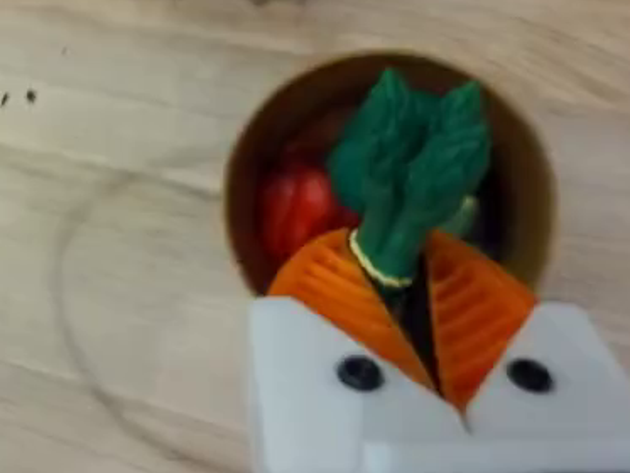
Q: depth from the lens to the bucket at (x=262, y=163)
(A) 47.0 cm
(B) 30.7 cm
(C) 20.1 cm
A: B
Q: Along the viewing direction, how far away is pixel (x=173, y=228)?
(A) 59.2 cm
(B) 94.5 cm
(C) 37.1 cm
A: C
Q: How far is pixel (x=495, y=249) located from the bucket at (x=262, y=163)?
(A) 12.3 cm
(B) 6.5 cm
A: A
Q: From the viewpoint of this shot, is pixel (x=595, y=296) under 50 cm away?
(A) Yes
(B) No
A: A
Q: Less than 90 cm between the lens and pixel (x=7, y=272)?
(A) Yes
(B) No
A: A
